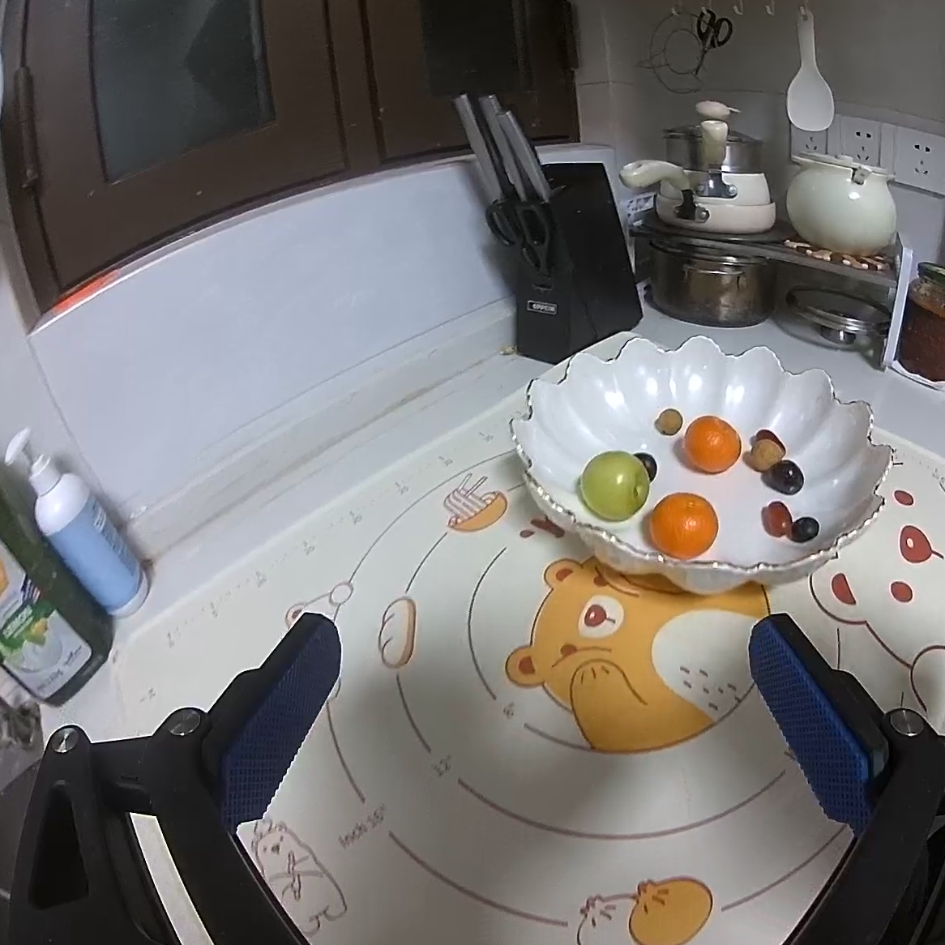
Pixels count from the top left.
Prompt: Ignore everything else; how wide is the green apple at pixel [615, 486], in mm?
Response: around 50 mm

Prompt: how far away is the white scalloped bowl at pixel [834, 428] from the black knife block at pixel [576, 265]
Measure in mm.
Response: around 318 mm

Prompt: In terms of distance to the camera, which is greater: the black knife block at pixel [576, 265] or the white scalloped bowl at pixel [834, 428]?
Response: the black knife block

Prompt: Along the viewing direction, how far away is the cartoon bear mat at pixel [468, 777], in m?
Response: around 0.229 m

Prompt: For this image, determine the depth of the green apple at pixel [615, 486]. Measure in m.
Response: around 0.335 m

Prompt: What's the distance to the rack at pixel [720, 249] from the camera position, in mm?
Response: around 587 mm

